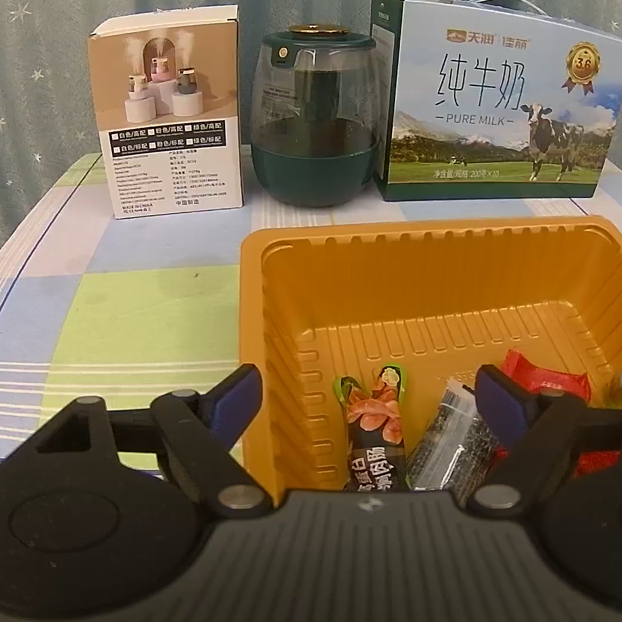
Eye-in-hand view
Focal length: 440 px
estimated width of the dark green humidifier:
116 mm
which farther the dark green humidifier vs the orange plastic tray:
The dark green humidifier
the humidifier box at (x=165, y=70) z distance from camera:
311 mm
